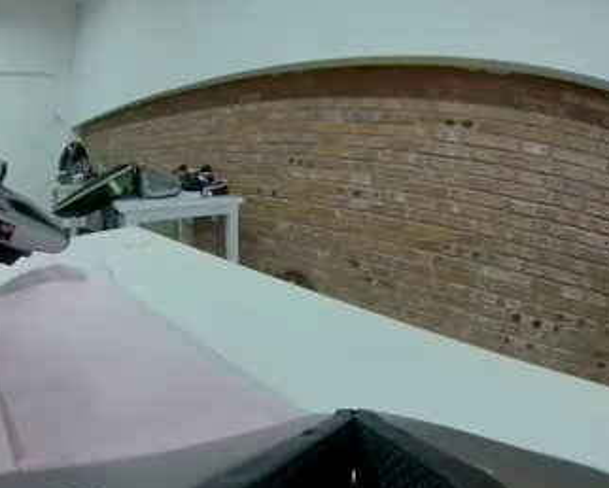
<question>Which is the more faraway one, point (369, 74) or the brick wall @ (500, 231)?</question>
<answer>point (369, 74)</answer>
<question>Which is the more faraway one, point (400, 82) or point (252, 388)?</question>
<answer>point (400, 82)</answer>
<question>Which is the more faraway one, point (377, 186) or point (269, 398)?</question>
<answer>point (377, 186)</answer>
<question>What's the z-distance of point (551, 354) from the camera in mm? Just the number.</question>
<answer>906</answer>
